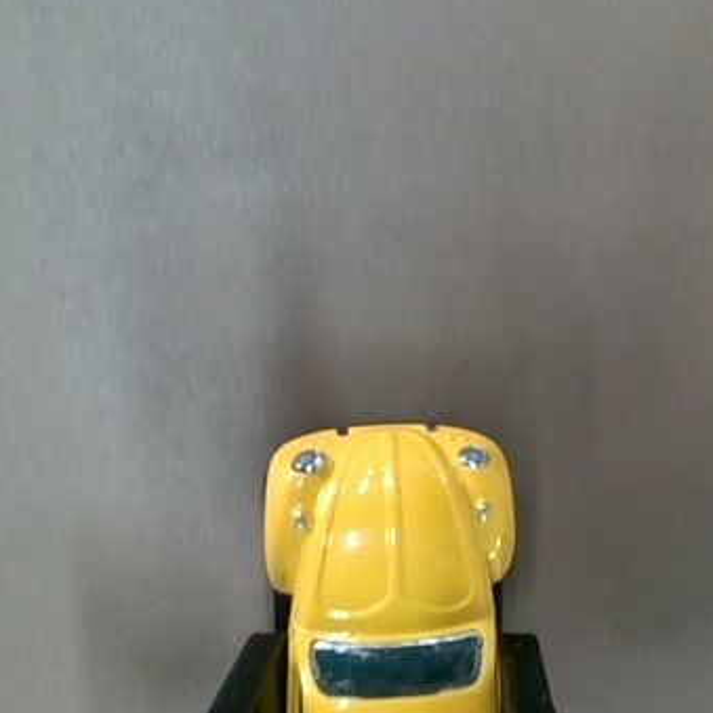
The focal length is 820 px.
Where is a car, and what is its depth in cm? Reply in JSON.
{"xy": [385, 518], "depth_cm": 13.3}
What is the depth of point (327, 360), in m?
0.162
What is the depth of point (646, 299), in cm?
16.9
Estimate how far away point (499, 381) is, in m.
0.167
